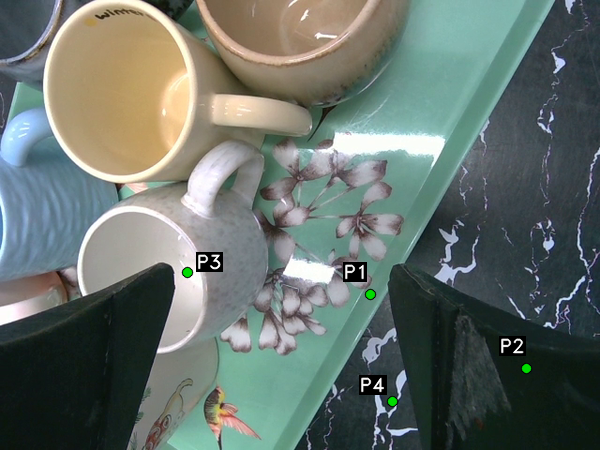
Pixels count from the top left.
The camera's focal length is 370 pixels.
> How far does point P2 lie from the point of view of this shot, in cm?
Roughly 6.4 cm from the viewpoint.
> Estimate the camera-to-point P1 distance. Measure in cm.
The depth is 24.5 cm.
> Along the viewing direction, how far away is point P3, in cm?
Point P3 sits about 26.4 cm away.
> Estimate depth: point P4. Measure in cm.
Approximately 26.1 cm.
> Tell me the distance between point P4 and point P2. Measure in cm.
Around 22.3 cm, point to point.
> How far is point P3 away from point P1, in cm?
12.9 cm or so.
